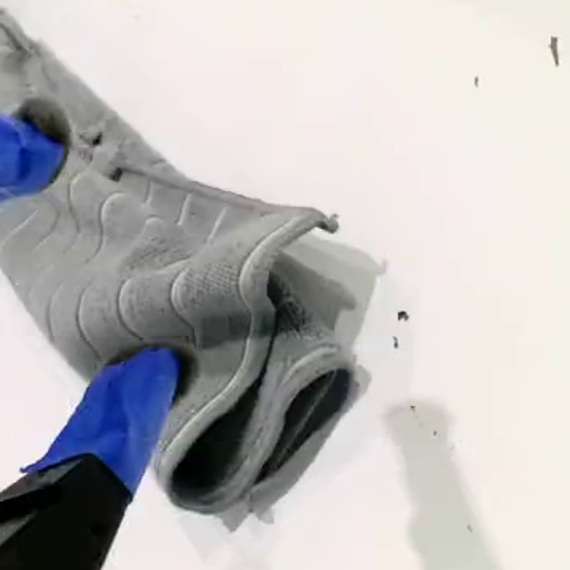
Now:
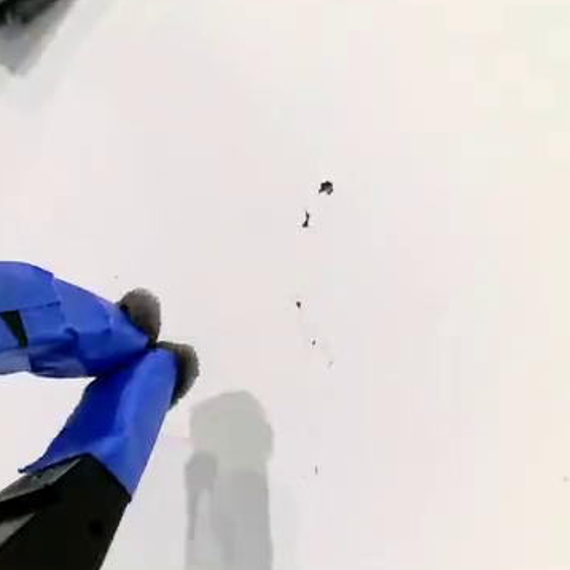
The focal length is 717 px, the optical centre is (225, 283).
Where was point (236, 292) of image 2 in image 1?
[371, 414]
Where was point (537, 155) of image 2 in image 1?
out of view
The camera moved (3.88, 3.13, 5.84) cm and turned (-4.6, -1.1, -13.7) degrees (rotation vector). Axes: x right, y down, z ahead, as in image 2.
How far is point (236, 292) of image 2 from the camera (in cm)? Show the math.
In image 1: (371, 414)
Lens distortion: small
Without the rotation = (371, 414) rotated by (4.6, 1.1, 13.7) degrees = (355, 388)
Parallax in x = 355 - 236 = 119 px
Pixels from centre = 355 - 225 = 130 px
Depth = (focal length × move right - pixels from centre × move ahead) / parallax = (717 × 3.88 - 130 × 5.84) / 119 = (2781.96 - 759.2) / 119 = 2022.76 / 119 = 17.0 cm
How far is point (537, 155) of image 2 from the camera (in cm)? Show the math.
In image 1: out of view, so can't triangulate
Depth ≈ 13.9 cm
